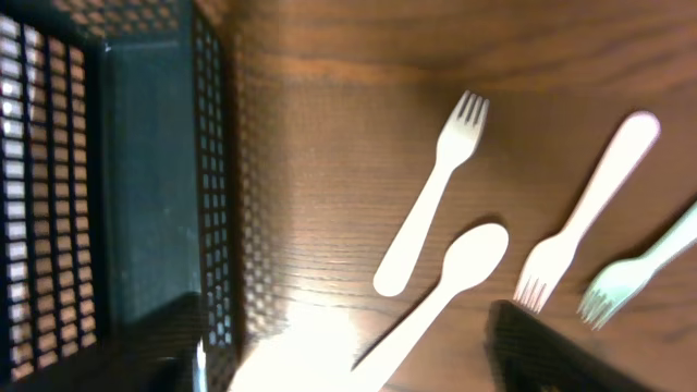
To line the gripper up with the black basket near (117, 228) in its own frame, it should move 17.7 centimeters to the left and 6.5 centimeters down.
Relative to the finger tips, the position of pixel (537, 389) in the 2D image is lower.
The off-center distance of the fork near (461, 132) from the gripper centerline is 8.5 centimeters to the right.
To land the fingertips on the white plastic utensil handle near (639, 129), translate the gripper 21.2 centimeters to the right, 0.9 centimeters up and 18.0 centimeters forward.
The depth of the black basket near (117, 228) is 27.1 centimeters.
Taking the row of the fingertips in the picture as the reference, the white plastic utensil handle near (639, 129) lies above it.
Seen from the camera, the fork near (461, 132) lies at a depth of 26.3 centimeters.
